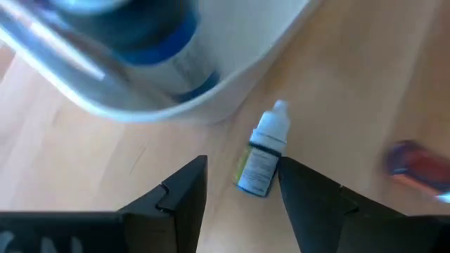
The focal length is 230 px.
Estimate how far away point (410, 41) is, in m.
0.13
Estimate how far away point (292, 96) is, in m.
0.13
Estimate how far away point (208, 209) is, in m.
0.12
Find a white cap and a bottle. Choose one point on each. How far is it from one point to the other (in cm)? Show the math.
White cap: pixel (274, 125), depth ≈ 11.3 cm
Bottle: pixel (264, 150), depth ≈ 11.0 cm
Offset across the image ≈ 1.3 cm
Depth offset = 11.3 − 11.0 = 0.3 cm
Straight-line distance = √(offset across the image² + depth offset²) = √(1.3² + 0.3²) = 1.3 cm
